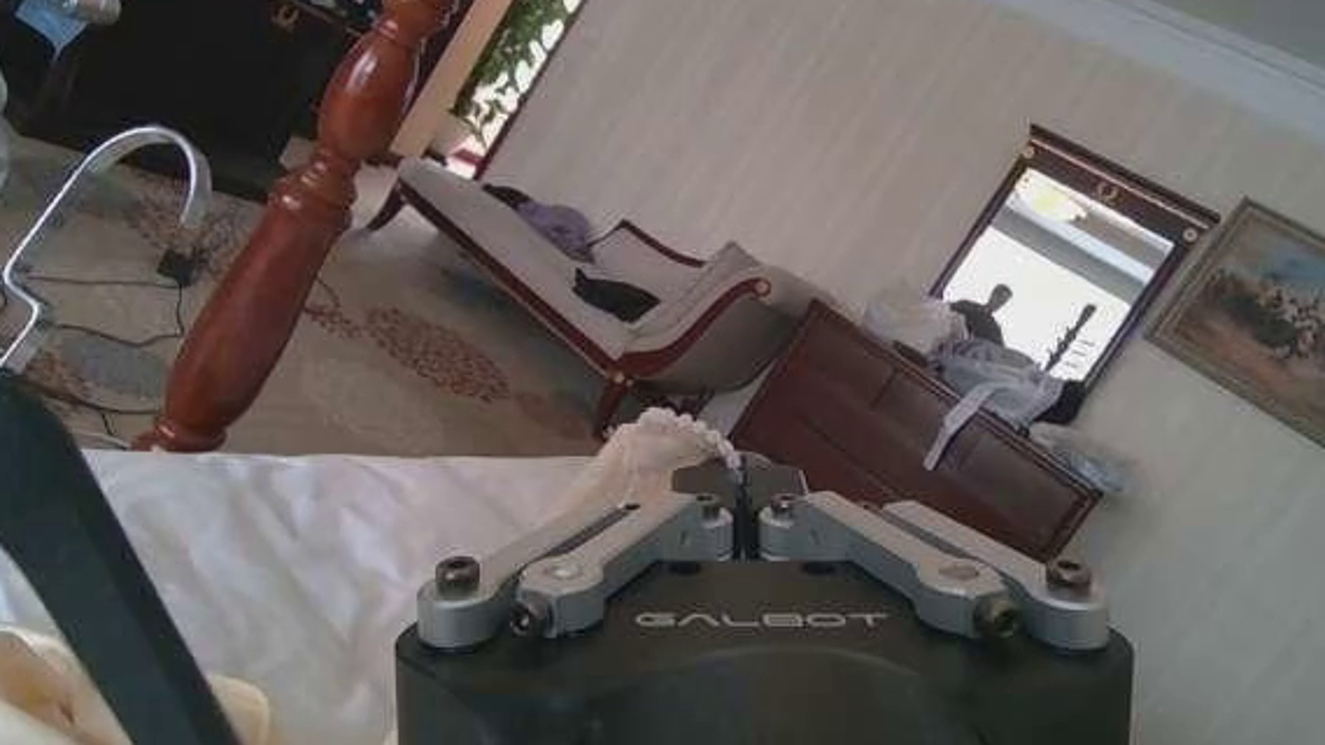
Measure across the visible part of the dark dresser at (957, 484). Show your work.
Real size ≈ 113.0 cm
Edges: (776, 371), (1060, 548)
Size in pixels = √((1060 - 776)² + (548 - 371)²) = 335 px
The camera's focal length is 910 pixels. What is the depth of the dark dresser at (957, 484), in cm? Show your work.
Distance = focal length · real size / size in pixels = 910 · 113.0 / 335 = 307.0 cm
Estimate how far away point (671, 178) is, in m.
4.38
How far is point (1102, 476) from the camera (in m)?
2.89
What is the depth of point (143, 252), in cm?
262.9
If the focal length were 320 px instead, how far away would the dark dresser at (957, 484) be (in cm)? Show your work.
Distance = focal length · real size / size in pixels = 320 · 113.0 / 335 = 107.9 cm
